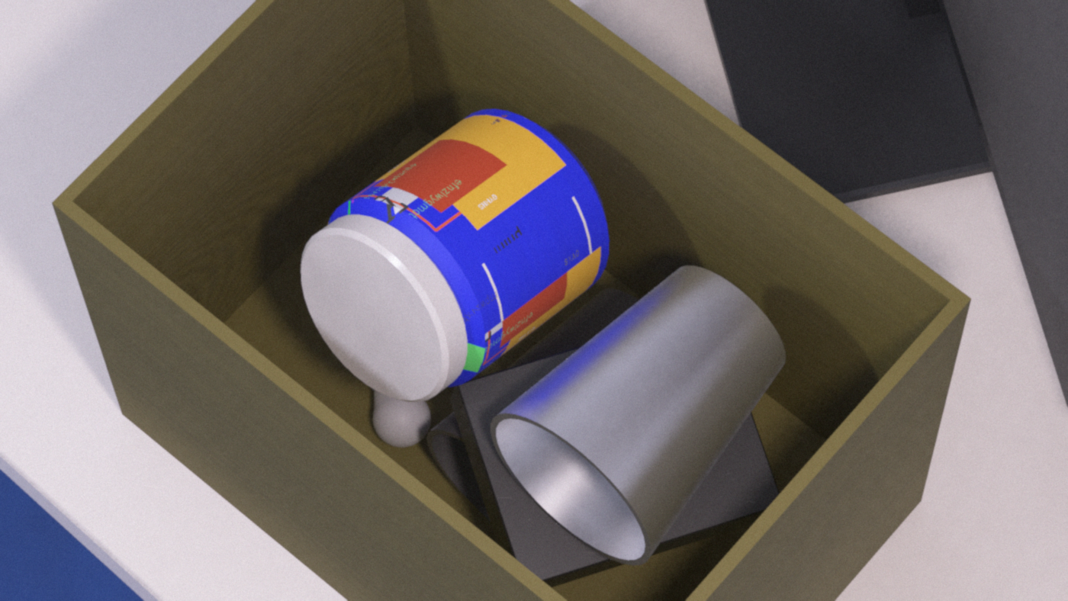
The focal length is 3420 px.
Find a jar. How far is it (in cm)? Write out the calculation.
Pixel: (455, 255)
Edge pixels: (329, 346), (582, 166)
Size in the image = √((582 − 329)² + (346 − 166)²) = 310 px
Physical size ≈ 12.8 cm
Distance = focal length × physical size / size in the image = 3420 × 12.8 / 310 = 141.2 cm
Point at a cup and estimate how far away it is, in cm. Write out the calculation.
Pixel: (641, 412)
Edge pixels: (550, 517), (719, 276)
Size in the image = √((719 − 550)² + (517 − 276)²) = 294 px
Physical size ≈ 12.1 cm
Distance = focal length × physical size / size in the image = 3420 × 12.1 / 294 = 140.8 cm
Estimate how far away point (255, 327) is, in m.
1.555
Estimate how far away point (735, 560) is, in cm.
127.6
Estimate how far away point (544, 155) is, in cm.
139.5
